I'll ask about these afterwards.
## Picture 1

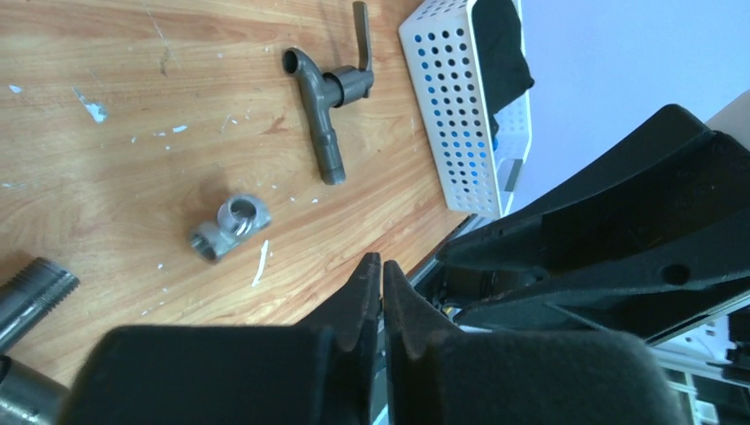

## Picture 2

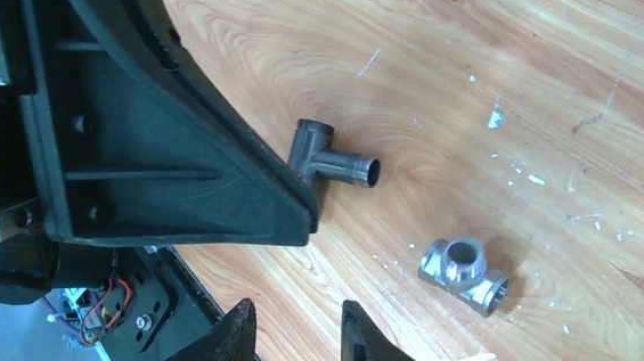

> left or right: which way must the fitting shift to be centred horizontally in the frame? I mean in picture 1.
right
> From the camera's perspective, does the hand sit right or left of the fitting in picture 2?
left
